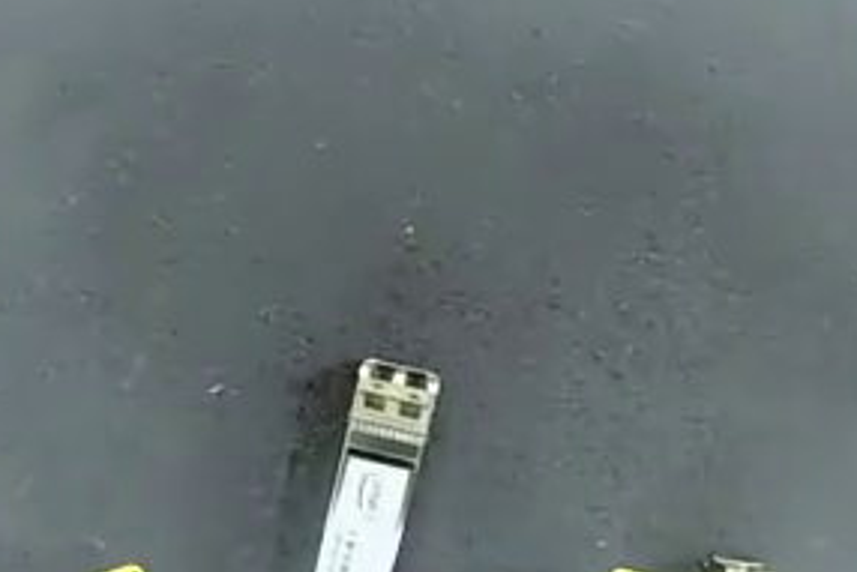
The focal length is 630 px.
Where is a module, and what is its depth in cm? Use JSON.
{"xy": [370, 510], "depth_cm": 11.3}
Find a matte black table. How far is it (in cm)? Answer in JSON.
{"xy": [435, 10], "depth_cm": 11.9}
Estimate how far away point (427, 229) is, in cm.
11.9
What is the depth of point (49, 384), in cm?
12.4
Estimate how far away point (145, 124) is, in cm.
12.3
